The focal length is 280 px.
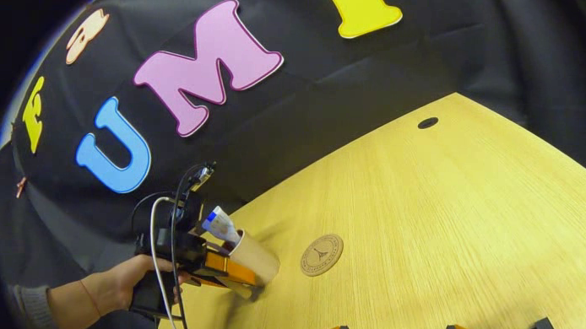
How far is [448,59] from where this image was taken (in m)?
0.602

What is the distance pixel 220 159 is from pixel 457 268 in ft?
2.435

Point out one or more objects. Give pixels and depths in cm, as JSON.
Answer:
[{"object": "cup", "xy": [258, 259], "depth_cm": 46.5}, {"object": "coaster", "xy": [320, 255], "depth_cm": 41.8}]

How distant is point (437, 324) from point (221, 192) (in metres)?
0.817

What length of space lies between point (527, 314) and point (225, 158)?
829mm

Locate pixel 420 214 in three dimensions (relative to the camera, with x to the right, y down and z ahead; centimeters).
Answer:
(17.5, 7.8, 34.0)

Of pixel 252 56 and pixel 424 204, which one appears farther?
pixel 252 56

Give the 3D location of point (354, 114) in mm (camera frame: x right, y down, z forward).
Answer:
(162, -161, 736)

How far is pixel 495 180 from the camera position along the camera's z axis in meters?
0.288

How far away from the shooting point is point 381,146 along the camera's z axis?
0.629 metres

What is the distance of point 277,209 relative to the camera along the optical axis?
2.359 ft

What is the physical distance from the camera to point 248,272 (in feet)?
1.486

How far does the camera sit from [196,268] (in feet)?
1.298

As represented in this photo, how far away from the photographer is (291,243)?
52.0cm

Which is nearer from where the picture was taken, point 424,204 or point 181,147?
point 424,204

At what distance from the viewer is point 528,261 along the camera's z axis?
165mm

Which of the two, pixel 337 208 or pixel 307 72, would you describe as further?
pixel 307 72

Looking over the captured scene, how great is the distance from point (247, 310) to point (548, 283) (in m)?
0.474
